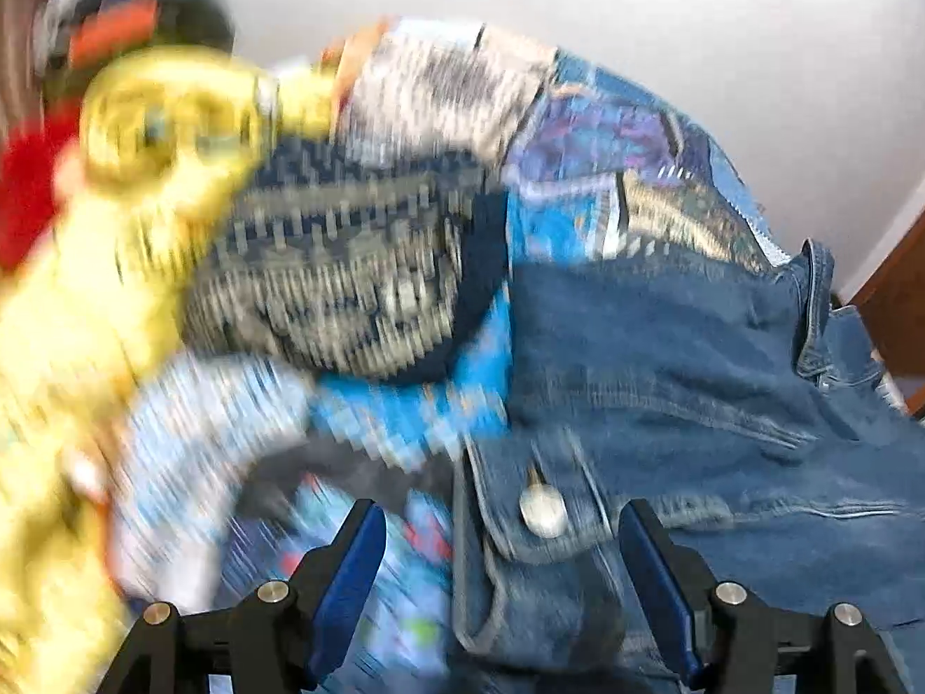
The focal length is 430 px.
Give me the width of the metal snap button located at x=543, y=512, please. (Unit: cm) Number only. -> 2.3
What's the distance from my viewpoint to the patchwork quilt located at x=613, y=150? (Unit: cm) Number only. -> 42.6
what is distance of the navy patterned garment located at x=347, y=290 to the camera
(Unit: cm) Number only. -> 25.0
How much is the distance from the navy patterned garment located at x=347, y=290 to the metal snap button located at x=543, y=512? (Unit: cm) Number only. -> 18.1
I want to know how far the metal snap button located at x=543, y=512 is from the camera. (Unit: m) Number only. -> 0.163
